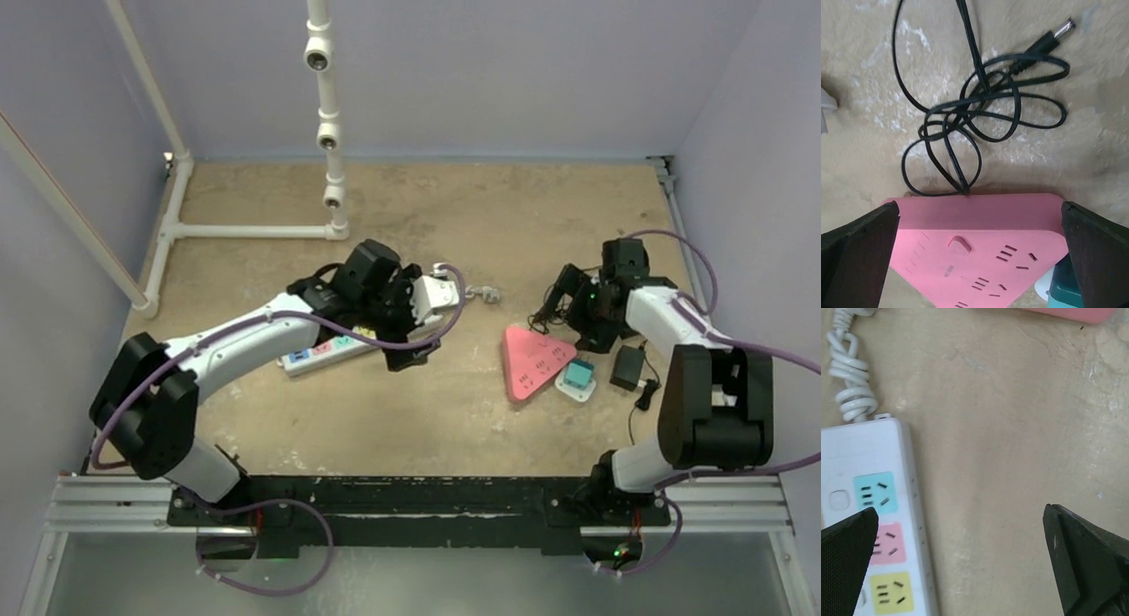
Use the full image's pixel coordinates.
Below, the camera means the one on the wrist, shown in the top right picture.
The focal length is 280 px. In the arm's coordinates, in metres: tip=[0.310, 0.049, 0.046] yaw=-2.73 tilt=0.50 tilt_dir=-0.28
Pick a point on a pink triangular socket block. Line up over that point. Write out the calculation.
Pink triangular socket block: pixel (976, 237)
Where the gripper would land: (1004, 171)
Offset right in the image ~ -0.003 m
Offset up in the image ~ -0.024 m
Image right, in the arm's axes = (cos(yaw), sin(yaw)) = (cos(-2.73), sin(-2.73)) = (-0.916, -0.400)
Image up, in the arm's axes = (-sin(yaw), cos(yaw)) = (0.400, -0.916)
Move = offset right * image right + offset up * image up = -0.003 * (-0.916, -0.400) + (-0.024) * (0.400, -0.916) = (-0.007, 0.023) m
Target = tip + move = (0.310, 0.049) + (-0.007, 0.023) = (0.303, 0.072) m
Distance to move = sqrt((-0.007)**2 + 0.023**2) = 0.024 m
Lined up already (within 0.02 m)? 0.024 >= 0.02, so no
